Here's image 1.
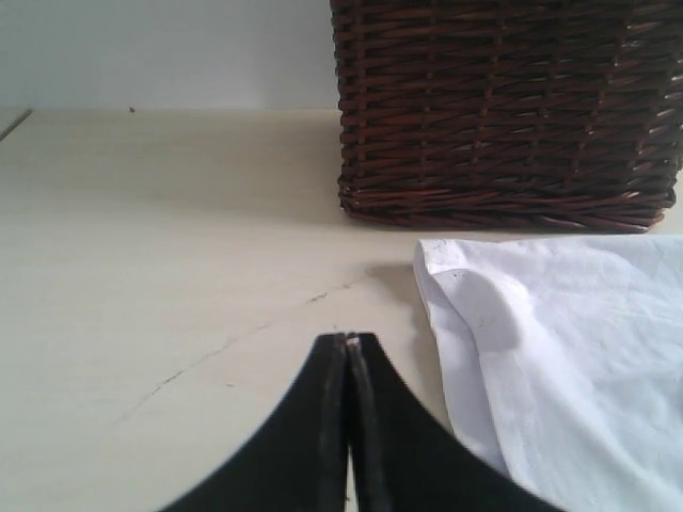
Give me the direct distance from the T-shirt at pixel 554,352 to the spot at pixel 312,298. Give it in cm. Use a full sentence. The 3D distance between the T-shirt at pixel 554,352 and the spot at pixel 312,298 comes to 16.4 cm.
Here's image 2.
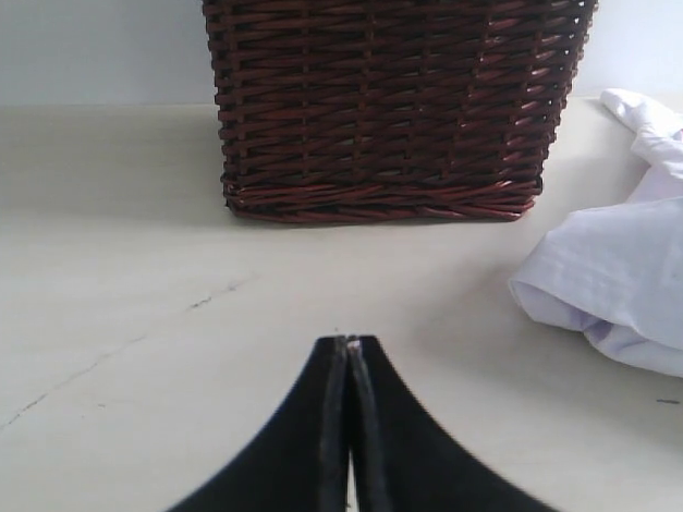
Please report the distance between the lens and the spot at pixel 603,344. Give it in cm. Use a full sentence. The range from the camera to the spot at pixel 603,344 is 33.2 cm.
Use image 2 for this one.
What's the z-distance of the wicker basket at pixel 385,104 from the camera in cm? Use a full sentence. The wicker basket at pixel 385,104 has a depth from the camera of 39.6 cm.
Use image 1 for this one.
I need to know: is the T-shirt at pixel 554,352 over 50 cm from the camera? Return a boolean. false
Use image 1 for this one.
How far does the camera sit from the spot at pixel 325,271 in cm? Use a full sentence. The camera depth at the spot at pixel 325,271 is 40.5 cm.
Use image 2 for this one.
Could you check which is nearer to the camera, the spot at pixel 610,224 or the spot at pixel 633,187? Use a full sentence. For the spot at pixel 610,224 versus the spot at pixel 633,187, closer to the camera is the spot at pixel 610,224.
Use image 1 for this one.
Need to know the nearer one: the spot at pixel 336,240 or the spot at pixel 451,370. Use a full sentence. Comparing the spot at pixel 336,240 with the spot at pixel 451,370, the nearer to the camera is the spot at pixel 451,370.
